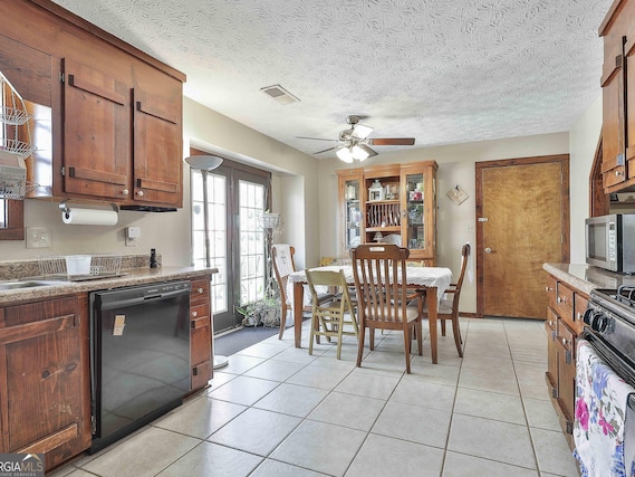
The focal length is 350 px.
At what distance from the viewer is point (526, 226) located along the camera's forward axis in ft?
14.6

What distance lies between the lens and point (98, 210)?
2319 millimetres

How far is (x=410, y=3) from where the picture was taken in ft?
6.33

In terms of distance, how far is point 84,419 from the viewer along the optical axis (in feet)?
5.91

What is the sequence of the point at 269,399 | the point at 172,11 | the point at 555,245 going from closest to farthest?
1. the point at 172,11
2. the point at 269,399
3. the point at 555,245

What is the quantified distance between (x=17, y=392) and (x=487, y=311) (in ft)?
15.7

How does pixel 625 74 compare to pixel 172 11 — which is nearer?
pixel 625 74

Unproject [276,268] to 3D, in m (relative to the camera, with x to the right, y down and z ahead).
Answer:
(-0.45, 0.33, 3.85)

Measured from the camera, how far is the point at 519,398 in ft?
7.57

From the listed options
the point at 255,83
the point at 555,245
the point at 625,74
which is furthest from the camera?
the point at 555,245

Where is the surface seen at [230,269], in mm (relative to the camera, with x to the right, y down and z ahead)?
(-1057, 381, 4309)

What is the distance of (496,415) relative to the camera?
2102 mm

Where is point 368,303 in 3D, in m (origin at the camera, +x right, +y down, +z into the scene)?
(0.44, 0.55, 2.97)

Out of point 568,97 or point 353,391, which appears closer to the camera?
point 353,391

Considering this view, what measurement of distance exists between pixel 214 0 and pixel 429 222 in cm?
363

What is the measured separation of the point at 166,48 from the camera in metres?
2.41

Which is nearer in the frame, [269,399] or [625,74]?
[625,74]

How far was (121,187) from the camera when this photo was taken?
7.75 feet

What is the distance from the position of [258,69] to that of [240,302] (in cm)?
277

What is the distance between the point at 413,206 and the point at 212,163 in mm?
2959

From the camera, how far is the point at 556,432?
1.88 meters

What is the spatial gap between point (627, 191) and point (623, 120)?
57 centimetres

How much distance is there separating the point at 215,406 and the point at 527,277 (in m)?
4.07
